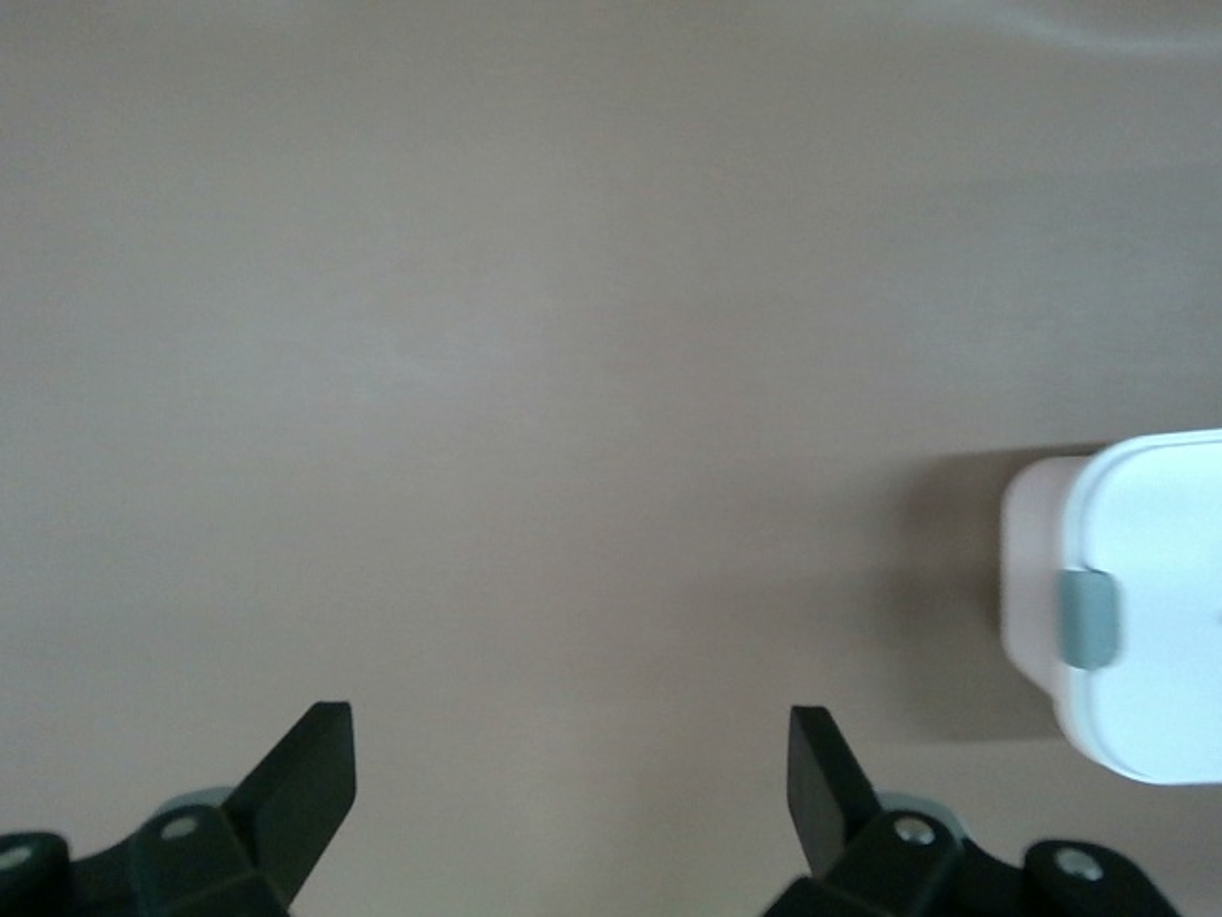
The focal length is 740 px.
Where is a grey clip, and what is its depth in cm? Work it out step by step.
Pixel: (1093, 619)
Edges: (1089, 568), (1089, 669)
Size in pixels = 669 - 568 = 101 px
Real size ≈ 6.9 cm
Depth = focal length * real size / size in pixels = 740 * 6.9 / 101 = 50.6 cm
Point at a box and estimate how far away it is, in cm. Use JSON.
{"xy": [1129, 602], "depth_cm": 49.2}
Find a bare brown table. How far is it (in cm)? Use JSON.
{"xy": [535, 342], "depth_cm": 63.9}
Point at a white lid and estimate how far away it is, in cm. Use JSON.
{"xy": [1165, 572], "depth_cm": 49.0}
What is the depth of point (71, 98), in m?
0.63
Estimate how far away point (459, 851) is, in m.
0.68
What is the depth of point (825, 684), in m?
0.66
